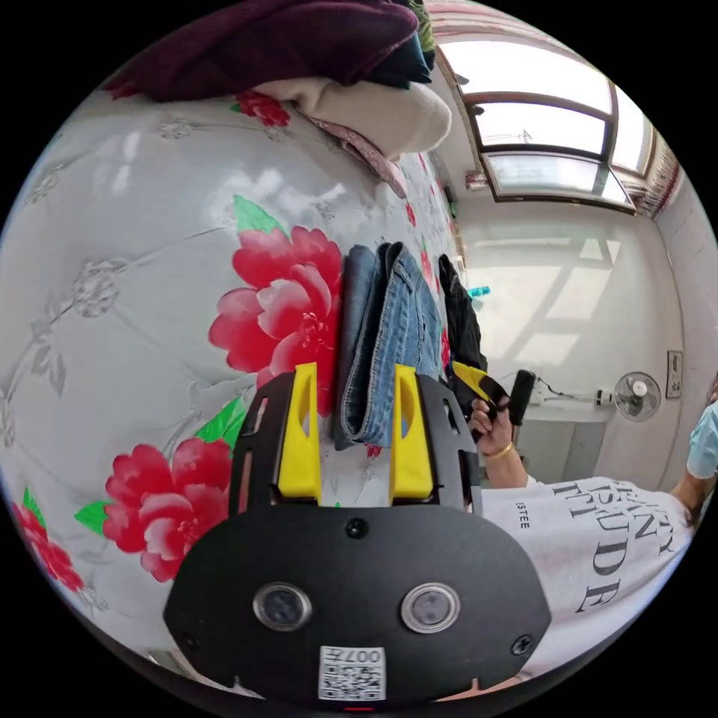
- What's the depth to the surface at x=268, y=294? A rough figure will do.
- 15 centimeters
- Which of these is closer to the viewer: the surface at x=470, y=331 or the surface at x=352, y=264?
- The surface at x=352, y=264
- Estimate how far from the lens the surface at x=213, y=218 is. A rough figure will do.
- 11 centimeters
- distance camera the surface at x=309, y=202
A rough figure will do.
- 18 centimeters
